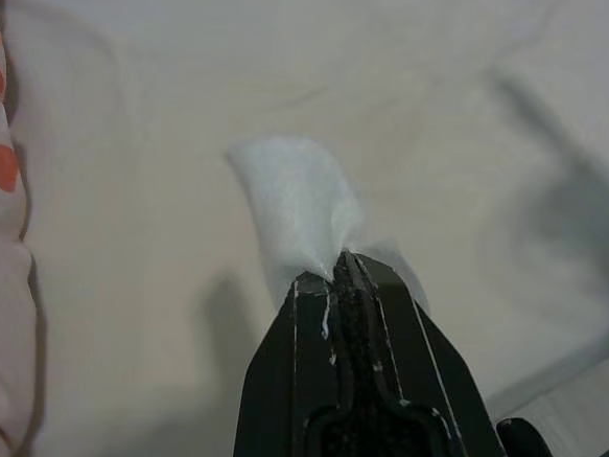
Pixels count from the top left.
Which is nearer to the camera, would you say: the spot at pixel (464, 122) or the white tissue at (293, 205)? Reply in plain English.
In the comparison between the spot at pixel (464, 122) and the white tissue at (293, 205), the closer to the camera is the white tissue at (293, 205).
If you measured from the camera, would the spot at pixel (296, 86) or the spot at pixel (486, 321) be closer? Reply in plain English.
Of the spot at pixel (296, 86) and the spot at pixel (486, 321), the shallower in depth is the spot at pixel (486, 321).
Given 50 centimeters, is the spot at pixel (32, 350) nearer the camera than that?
Yes.
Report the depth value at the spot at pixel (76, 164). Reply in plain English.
The estimated depth of the spot at pixel (76, 164) from the camera is 35.1 centimeters.
